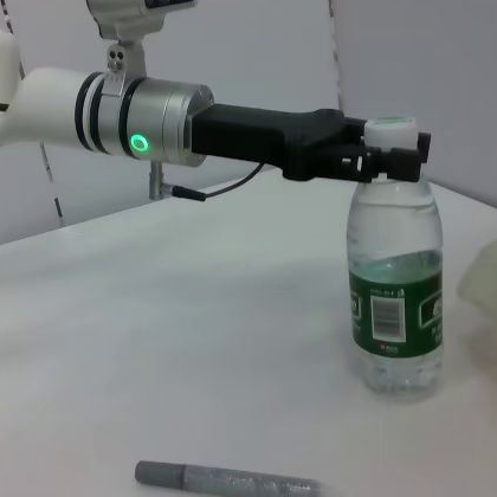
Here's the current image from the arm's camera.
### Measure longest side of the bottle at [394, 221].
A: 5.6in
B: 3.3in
A: 5.6in

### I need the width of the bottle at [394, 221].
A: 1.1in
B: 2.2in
B: 2.2in

